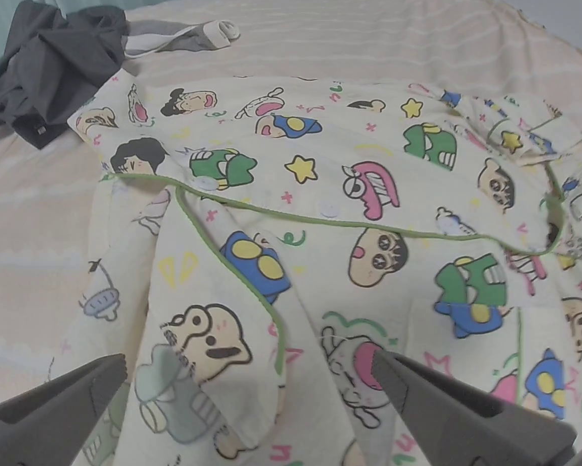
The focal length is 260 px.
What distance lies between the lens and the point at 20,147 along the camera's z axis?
0.753ft

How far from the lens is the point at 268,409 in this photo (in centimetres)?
10.4

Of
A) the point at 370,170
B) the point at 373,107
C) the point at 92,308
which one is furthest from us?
the point at 373,107

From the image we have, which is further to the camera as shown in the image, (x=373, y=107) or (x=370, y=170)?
(x=373, y=107)

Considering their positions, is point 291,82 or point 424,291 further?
point 291,82

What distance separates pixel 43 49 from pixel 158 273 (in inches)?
10.16

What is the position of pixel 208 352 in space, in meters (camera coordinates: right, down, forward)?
(-0.037, 0.056, 0.111)

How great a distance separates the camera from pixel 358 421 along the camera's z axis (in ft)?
0.366

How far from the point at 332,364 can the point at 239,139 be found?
0.169 metres

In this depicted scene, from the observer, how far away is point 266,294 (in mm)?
123

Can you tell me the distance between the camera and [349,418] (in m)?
0.113

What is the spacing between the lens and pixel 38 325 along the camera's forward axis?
121 millimetres

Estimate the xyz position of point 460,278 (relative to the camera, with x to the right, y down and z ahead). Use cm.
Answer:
(10.6, 2.8, 15.0)

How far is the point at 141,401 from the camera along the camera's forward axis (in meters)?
0.101

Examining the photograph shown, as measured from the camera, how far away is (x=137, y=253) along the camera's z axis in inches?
4.99

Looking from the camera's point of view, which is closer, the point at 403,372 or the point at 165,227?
the point at 403,372

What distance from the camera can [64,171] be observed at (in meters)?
0.201

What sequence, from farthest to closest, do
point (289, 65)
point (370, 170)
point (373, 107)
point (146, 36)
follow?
1. point (146, 36)
2. point (289, 65)
3. point (373, 107)
4. point (370, 170)

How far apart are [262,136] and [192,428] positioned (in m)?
0.194

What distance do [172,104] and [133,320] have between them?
0.244 m

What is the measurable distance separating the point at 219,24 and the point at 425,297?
18.16 inches

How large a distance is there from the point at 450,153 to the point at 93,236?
297 millimetres

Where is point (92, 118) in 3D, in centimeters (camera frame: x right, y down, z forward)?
(-16.3, -9.8, 16.7)
